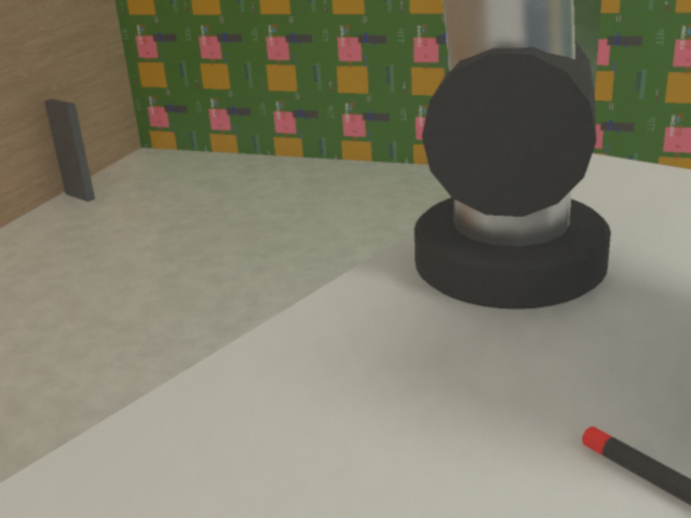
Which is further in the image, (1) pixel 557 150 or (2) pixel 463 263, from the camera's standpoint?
(2) pixel 463 263

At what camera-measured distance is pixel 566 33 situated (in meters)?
0.504

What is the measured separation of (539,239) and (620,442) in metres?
0.184

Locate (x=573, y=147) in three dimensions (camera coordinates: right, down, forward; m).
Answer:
(0.139, -0.068, 0.494)

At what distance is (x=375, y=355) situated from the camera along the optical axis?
0.503 meters

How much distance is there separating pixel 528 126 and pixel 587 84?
0.173 feet

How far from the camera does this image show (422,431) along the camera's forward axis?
434 millimetres

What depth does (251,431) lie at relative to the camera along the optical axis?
1.452ft

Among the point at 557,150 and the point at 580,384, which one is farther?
the point at 557,150

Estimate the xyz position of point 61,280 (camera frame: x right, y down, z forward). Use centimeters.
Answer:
(-89.8, 6.6, 256.2)

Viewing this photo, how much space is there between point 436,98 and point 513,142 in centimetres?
5.5

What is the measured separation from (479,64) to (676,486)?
259 millimetres

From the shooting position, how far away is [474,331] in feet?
1.710

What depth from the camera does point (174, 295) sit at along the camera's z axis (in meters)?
2.422

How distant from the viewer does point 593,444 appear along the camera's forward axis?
40.5 cm

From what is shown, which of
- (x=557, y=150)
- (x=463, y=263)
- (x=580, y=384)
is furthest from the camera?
(x=463, y=263)

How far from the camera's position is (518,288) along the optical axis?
53.2 centimetres

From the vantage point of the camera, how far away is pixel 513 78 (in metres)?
0.485

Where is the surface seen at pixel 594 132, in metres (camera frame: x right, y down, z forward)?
(0.149, -0.076, 0.487)

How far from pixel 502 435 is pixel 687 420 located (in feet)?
0.322

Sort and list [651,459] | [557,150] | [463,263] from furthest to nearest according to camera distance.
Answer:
[463,263], [557,150], [651,459]

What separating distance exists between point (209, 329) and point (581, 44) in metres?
1.237

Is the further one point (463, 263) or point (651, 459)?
point (463, 263)
